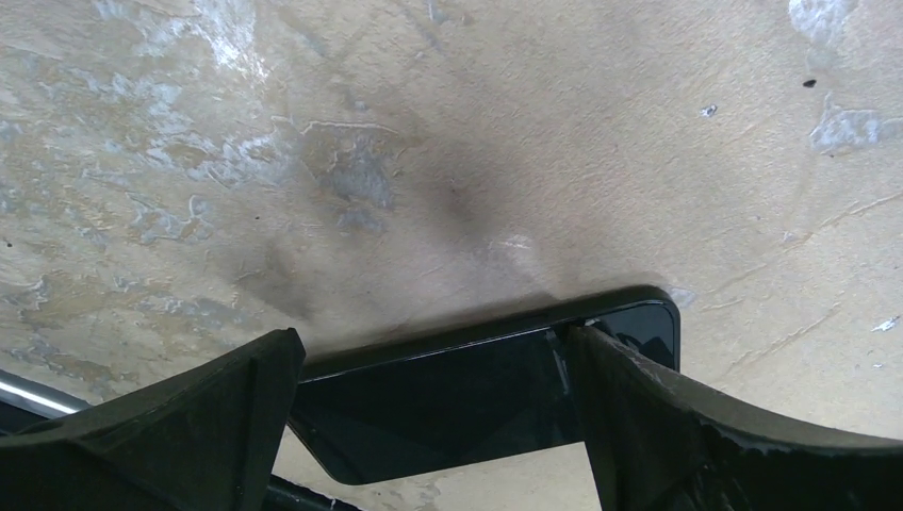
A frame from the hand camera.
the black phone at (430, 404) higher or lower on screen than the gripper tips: lower
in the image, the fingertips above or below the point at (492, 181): below
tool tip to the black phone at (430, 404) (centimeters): 3.6
